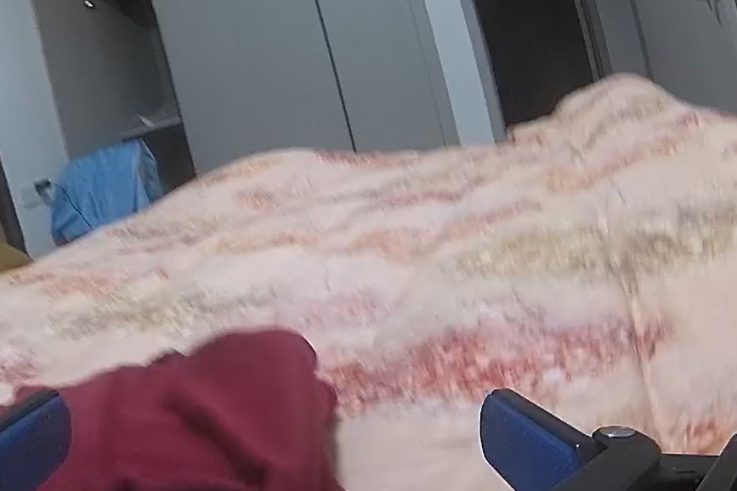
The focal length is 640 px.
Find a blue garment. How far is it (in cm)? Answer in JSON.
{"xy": [104, 187], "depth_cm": 283.7}
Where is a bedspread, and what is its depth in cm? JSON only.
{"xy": [676, 271], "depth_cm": 41.1}
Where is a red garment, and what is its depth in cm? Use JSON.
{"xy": [199, 459], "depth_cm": 28.7}
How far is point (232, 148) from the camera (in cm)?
319.5
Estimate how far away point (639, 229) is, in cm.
51.1
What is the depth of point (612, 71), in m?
3.743
